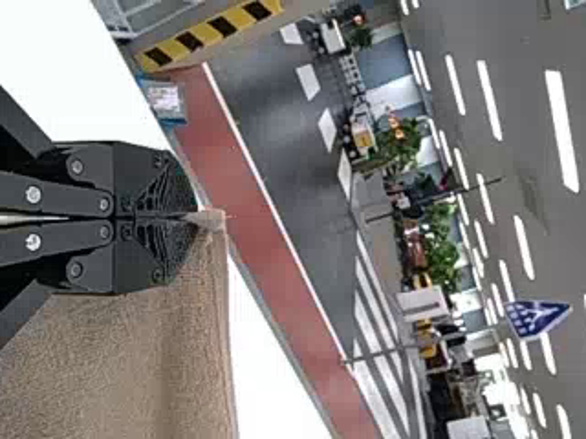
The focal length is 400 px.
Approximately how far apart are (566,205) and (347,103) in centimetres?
773.6

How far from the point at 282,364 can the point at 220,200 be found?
6.203 ft

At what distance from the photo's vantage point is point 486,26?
197.58 inches

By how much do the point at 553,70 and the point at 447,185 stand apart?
318.6cm

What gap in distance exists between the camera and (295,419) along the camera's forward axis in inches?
25.93

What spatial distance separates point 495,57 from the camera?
198.08 inches

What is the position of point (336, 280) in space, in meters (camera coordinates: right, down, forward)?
(0.490, 0.688, 4.428)

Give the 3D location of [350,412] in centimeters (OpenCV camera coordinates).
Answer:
(51.1, 169.9, 344.4)

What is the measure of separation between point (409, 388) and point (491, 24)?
5.67m

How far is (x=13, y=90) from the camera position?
1.219 ft

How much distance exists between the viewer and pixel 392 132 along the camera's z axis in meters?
9.29

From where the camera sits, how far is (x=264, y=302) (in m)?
2.60

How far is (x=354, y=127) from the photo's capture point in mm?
8710

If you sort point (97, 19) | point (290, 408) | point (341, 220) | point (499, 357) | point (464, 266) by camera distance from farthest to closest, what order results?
point (464, 266) > point (499, 357) > point (341, 220) > point (290, 408) > point (97, 19)

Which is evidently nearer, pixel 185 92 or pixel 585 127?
pixel 185 92

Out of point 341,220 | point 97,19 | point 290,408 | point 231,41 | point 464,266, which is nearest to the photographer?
point 97,19

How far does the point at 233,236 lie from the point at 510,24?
3973mm

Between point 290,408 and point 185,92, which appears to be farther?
point 185,92

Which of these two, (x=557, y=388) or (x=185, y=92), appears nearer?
(x=185, y=92)

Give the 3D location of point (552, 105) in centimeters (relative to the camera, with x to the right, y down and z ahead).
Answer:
(256.5, -113.6, 367.6)

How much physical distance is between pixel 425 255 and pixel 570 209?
6.90m

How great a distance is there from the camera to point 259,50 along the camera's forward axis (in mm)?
4576

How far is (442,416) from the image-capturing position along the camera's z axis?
26.700 ft
